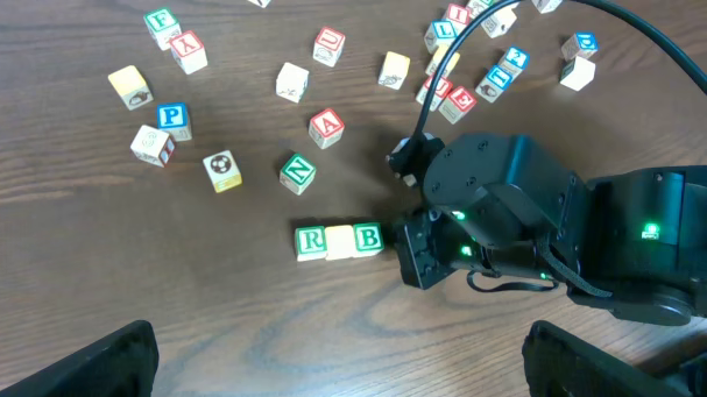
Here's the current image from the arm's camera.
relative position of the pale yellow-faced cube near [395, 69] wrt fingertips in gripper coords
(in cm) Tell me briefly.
7cm to the right, 2cm up and 43cm forward, gripper frame.

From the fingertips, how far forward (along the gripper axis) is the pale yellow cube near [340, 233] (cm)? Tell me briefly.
The pale yellow cube near [340, 233]: 28cm.

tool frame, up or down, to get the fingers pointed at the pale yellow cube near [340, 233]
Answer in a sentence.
In gripper coordinates, the vertical direction toward the pale yellow cube near [340, 233] is down.

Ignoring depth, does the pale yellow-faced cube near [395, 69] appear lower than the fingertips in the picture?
No.

